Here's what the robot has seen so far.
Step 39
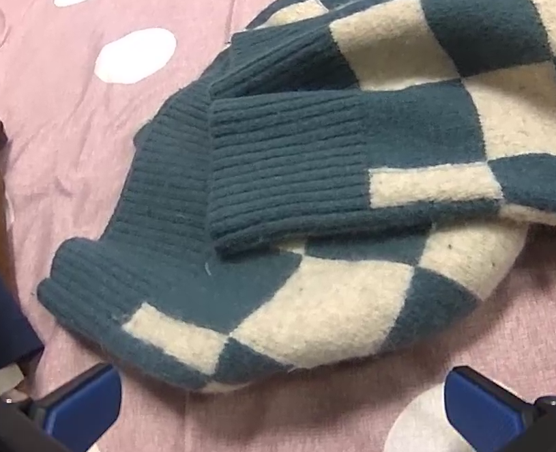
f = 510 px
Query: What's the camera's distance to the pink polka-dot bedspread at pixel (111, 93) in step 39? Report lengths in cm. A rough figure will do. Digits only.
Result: 35
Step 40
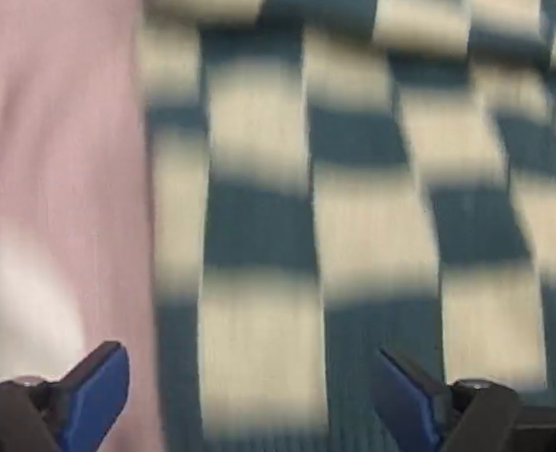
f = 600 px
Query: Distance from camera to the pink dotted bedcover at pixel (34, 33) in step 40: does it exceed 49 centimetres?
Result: no
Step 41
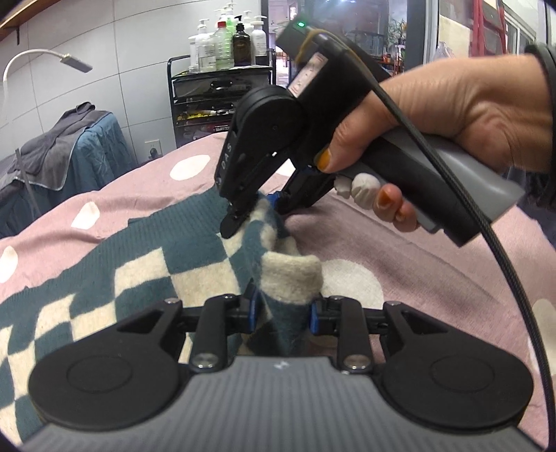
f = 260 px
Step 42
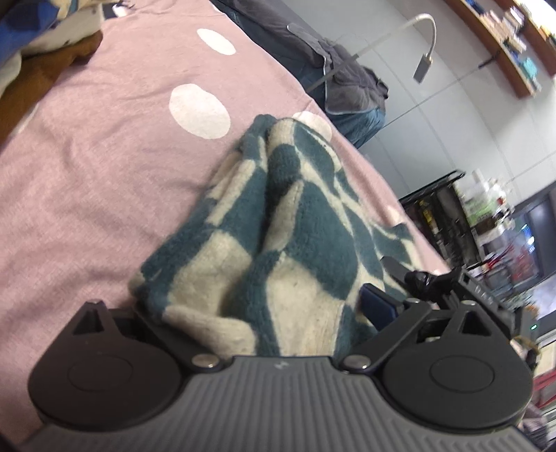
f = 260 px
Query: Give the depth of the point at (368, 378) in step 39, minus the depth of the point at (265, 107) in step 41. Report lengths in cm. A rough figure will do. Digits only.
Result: 6
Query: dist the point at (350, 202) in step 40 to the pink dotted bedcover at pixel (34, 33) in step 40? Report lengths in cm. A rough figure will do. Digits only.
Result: 17
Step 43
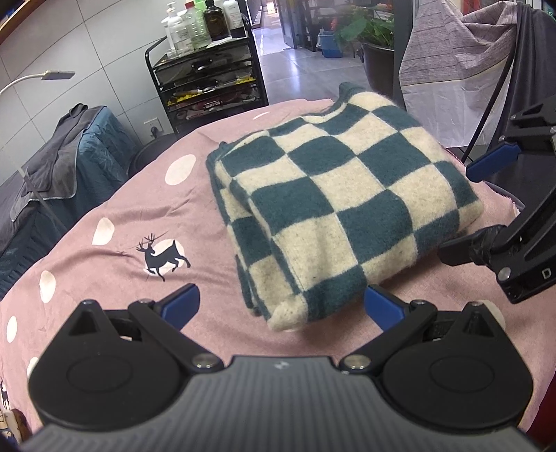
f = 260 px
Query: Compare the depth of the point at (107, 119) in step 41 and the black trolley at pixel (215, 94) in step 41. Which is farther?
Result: point at (107, 119) in step 41
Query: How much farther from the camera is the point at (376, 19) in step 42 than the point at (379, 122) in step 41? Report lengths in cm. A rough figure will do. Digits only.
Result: 89
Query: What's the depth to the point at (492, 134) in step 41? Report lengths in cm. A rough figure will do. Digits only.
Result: 8
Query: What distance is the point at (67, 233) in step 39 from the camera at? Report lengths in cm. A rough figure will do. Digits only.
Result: 28
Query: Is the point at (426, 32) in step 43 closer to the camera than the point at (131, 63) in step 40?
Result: no
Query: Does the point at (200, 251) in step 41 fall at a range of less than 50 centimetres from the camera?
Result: yes
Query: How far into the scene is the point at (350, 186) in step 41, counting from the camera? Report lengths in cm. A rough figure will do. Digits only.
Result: 16
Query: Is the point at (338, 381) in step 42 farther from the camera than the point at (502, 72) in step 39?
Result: no
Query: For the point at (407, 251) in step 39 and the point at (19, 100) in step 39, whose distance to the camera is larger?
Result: point at (19, 100) in step 39
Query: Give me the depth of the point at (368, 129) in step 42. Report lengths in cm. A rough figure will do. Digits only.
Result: 87
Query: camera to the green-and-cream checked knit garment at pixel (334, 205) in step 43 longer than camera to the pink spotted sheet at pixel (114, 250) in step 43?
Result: no
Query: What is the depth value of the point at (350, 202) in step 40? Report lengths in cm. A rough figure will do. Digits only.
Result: 25
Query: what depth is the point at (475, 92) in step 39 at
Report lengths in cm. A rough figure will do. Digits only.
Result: 21
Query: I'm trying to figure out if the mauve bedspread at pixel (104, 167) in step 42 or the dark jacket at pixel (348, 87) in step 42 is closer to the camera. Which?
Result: mauve bedspread
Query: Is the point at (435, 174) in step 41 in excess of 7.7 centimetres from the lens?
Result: yes
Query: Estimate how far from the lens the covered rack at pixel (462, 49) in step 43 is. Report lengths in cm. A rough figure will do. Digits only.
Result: 77
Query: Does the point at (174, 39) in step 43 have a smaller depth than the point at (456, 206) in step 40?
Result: no
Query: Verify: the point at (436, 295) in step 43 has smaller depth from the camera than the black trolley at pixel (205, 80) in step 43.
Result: yes
